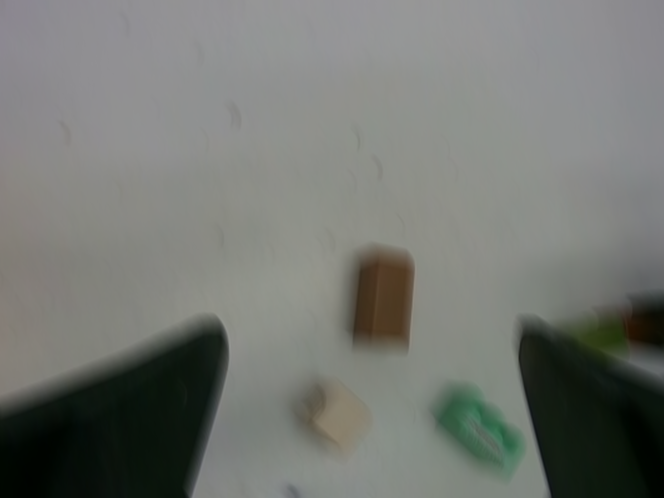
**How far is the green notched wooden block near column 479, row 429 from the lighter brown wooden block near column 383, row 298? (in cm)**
About 11.7 cm.

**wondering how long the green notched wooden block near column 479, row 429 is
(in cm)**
About 6.7 cm.

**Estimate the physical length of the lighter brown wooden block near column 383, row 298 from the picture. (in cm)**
About 6.0 cm.

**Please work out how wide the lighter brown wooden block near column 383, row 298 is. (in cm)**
About 3.9 cm.

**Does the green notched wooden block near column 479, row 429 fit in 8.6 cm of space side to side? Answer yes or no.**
Yes.

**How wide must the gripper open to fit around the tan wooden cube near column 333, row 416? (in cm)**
About 3.7 cm.

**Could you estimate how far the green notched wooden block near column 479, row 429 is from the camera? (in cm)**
About 34.6 cm.

